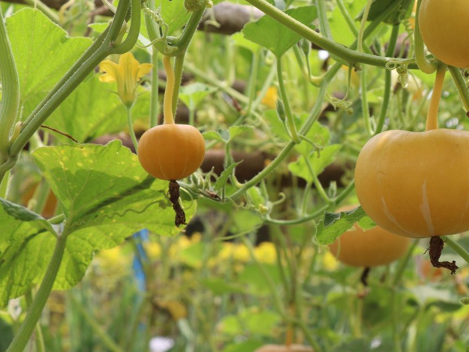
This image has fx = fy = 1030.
How wide is the yellow flower seen at (124, 75), so I know how far to open the claw in m? Answer: Close to 0.058 m.
